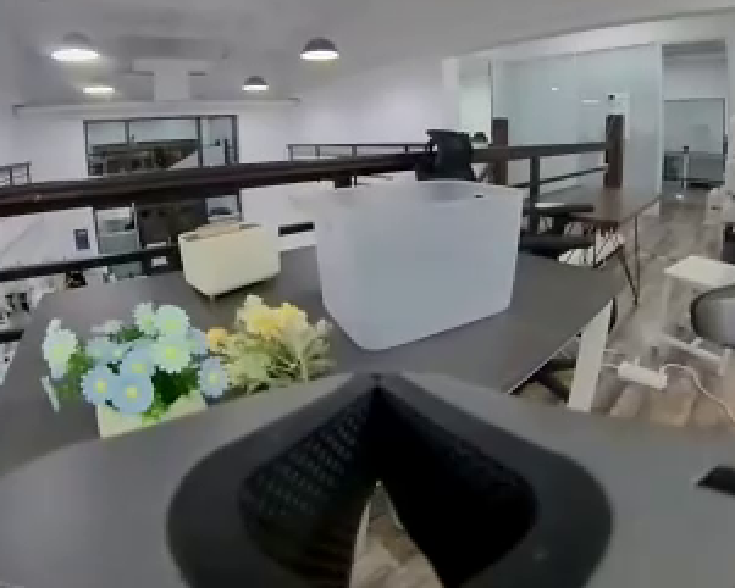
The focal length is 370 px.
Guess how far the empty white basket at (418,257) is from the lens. 522mm
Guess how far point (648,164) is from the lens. 3818mm
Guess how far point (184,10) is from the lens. 3636mm
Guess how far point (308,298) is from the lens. 734mm
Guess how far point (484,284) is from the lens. 611mm
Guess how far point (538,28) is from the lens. 2935mm
